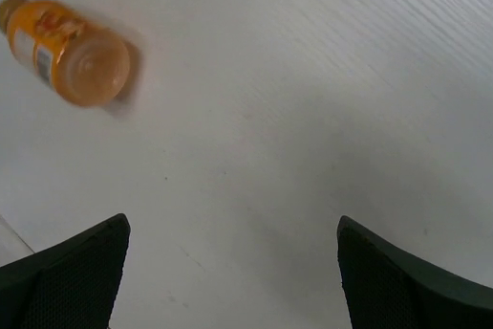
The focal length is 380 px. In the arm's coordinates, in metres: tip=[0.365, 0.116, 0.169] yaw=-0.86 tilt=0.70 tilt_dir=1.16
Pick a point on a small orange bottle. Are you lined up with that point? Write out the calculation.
Small orange bottle: at (78, 55)
Going straight down, the gripper lands at: (308, 153)
Error right in the image ≈ -0.156 m
Error up in the image ≈ 0.071 m
Image right, in the arm's axes = (cos(yaw), sin(yaw)) = (cos(-0.86), sin(-0.86)) = (0.652, -0.758)
Image up, in the arm's axes = (-sin(yaw), cos(yaw)) = (0.758, 0.652)
Move = error right · image right + error up · image up = -0.156 · (0.652, -0.758) + 0.071 · (0.758, 0.652) = (-0.048, 0.165) m
Goal = tip + move = (0.365, 0.116) + (-0.048, 0.165) = (0.317, 0.281) m
Distance to move = √((-0.048)² + 0.165²) = 0.172 m
Lined up (within 0.02 m)? 0.172 ≥ 0.02, so no
